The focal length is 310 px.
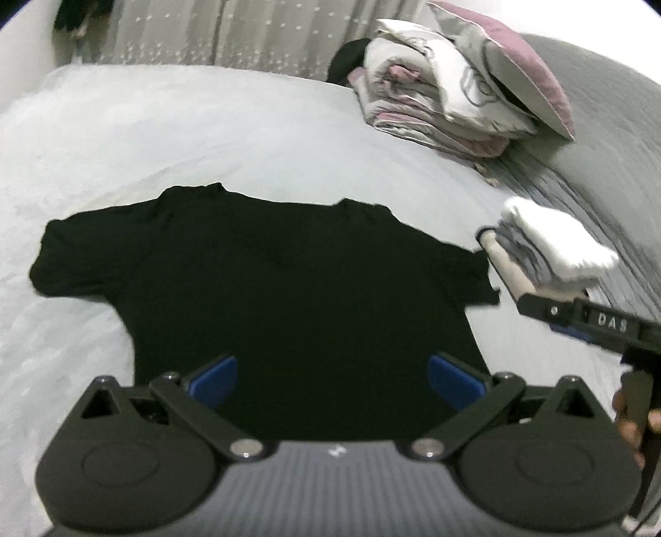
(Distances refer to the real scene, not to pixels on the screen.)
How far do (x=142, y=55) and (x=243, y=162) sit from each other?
7.198ft

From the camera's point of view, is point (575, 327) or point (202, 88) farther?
point (202, 88)

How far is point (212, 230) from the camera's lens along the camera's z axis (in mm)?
319

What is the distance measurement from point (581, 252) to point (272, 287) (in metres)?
0.436

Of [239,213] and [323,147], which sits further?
[323,147]

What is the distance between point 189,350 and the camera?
223 millimetres

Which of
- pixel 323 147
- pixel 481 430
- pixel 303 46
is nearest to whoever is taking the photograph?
pixel 481 430

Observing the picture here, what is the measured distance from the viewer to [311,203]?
43.0cm

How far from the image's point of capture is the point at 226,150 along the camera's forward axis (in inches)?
18.59

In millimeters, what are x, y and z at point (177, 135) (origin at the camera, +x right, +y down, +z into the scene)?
(-300, -278, 472)

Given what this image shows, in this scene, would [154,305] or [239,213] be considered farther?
[239,213]

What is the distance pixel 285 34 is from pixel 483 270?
2231 millimetres

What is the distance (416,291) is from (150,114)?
2.178 ft

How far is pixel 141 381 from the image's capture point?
0.189 metres

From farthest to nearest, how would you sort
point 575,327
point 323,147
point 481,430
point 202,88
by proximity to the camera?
1. point 202,88
2. point 323,147
3. point 575,327
4. point 481,430

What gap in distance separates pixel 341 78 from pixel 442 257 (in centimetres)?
159.2

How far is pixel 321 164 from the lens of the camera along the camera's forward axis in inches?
20.93

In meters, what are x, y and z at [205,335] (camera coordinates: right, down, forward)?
(-0.110, 0.043, 0.238)

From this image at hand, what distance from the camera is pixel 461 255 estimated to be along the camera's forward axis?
44.1 cm

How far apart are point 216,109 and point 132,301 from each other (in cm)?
59.1

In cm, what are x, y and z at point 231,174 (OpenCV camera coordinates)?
(-16.0, -16.5, 42.4)

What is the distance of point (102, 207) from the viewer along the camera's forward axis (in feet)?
0.971

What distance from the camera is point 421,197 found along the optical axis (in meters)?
0.563
